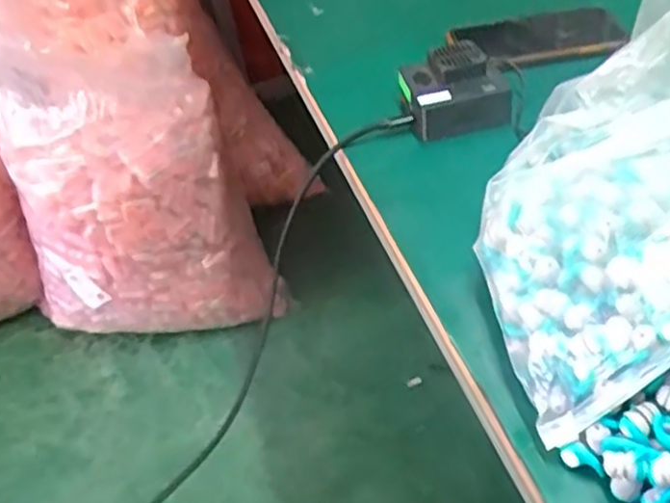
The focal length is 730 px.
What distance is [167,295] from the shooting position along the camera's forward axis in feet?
4.413

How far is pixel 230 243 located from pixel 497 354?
964 millimetres

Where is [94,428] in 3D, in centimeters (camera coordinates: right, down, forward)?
(-45.2, 33.4, 140.4)

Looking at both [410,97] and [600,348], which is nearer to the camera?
[600,348]

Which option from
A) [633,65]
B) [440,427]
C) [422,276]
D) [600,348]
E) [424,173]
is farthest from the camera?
[440,427]

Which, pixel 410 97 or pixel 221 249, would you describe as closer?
pixel 410 97

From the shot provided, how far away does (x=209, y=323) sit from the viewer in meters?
1.419

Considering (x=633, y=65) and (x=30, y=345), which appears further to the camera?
(x=30, y=345)

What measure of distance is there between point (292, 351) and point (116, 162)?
0.487m

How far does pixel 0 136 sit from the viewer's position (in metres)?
1.302

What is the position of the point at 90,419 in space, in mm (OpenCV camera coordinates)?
(-465, 319, 1414)

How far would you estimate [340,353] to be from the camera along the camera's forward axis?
1.425m

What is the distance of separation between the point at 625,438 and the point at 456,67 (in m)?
0.342

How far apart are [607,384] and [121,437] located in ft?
3.989

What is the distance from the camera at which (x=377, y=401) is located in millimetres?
1289

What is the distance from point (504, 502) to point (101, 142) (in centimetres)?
87.7

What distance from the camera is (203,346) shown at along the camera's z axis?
1432 mm

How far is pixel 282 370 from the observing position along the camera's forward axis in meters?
1.415

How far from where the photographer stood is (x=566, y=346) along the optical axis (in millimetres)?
359

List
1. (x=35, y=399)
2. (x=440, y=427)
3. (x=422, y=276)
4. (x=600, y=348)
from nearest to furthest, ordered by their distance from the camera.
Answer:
(x=600, y=348)
(x=422, y=276)
(x=440, y=427)
(x=35, y=399)

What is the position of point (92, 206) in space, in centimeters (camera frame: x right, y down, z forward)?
(-39.9, -7.4, 122.9)

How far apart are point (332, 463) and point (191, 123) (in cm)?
61.0

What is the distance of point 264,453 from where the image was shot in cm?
119.1
